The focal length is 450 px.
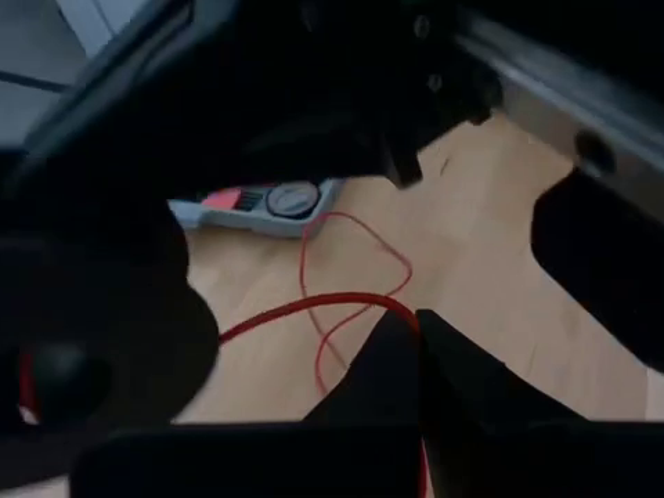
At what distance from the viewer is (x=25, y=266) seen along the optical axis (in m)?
0.084

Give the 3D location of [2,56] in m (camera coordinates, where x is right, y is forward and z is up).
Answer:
(-1.791, 2.625, 1.053)

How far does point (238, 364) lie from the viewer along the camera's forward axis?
0.288 metres

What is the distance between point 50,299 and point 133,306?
0.045 ft

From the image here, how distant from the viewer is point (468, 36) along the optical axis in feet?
0.218

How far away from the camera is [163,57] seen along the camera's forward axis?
8.0 centimetres

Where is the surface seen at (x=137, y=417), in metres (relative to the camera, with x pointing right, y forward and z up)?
(-0.043, 0.102, -0.037)

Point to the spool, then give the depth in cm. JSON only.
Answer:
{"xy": [56, 367], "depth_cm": 9.3}

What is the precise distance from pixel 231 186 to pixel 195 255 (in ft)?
0.892

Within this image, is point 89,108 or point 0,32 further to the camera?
point 0,32

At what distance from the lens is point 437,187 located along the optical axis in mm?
376

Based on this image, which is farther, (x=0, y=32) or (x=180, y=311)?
(x=0, y=32)

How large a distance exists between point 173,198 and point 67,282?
0.026m

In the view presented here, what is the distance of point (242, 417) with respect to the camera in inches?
10.44

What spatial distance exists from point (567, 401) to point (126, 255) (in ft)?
0.807

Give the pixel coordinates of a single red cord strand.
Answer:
(399, 307)

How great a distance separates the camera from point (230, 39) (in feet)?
0.254

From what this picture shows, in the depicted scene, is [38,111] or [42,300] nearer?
[42,300]

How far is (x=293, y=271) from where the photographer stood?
334mm
